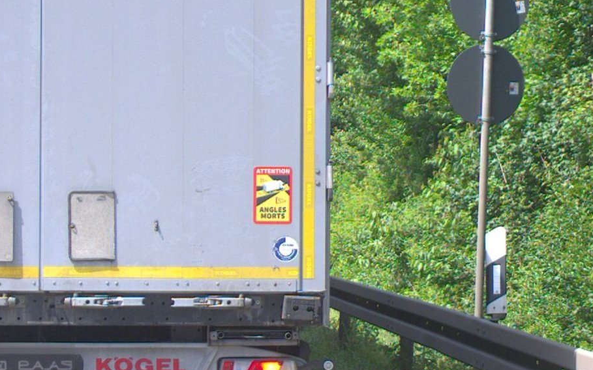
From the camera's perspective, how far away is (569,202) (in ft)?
76.0

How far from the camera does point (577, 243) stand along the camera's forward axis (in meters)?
20.5

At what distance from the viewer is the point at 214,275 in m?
9.74

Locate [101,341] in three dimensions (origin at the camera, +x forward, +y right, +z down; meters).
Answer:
(15.15, -1.32, 1.05)

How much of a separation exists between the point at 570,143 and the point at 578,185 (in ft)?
9.87

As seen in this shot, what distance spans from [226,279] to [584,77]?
14.1 metres

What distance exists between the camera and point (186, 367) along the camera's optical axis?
10.0m

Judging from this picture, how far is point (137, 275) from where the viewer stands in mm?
9719

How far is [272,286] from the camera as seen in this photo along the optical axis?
31.9 ft

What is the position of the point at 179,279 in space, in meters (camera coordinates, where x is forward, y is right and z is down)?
(9.70, -0.51, 0.41)

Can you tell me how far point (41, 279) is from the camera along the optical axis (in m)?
9.67

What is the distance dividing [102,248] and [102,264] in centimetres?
8

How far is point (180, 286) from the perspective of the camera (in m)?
9.70

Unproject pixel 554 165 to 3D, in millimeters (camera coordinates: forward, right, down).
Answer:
(23982, 2745, -200)

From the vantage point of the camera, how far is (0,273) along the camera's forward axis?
9698mm
